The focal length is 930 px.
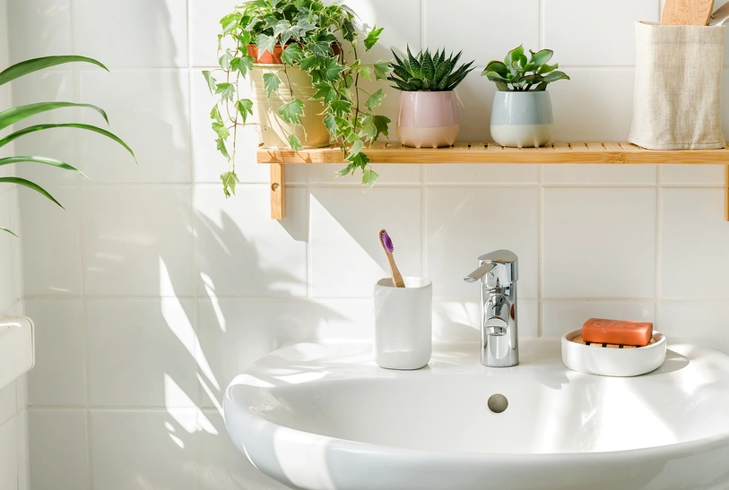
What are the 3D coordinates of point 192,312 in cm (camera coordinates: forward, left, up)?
(147, 27, -10)

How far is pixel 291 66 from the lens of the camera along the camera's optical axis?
4.19 feet

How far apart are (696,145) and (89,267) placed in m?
0.92

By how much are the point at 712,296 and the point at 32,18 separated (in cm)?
111

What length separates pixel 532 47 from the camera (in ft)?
4.45

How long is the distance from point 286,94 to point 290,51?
0.07 metres

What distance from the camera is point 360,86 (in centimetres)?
139

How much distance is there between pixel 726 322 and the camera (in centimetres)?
137

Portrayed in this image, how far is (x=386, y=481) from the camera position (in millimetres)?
990

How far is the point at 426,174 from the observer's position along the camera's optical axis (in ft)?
4.60

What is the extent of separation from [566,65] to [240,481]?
2.66ft

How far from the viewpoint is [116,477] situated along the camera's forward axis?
1.50 m

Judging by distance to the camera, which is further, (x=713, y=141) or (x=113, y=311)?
(x=113, y=311)

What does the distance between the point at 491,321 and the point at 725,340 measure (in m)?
0.37

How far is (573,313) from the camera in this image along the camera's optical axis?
140cm

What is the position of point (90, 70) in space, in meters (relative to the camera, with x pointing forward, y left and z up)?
(1.43, 0.42, 0.27)

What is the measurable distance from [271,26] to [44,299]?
0.57 meters

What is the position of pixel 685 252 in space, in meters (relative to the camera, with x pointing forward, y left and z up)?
(1.37, -0.48, -0.01)

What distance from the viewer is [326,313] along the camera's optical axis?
1.44m
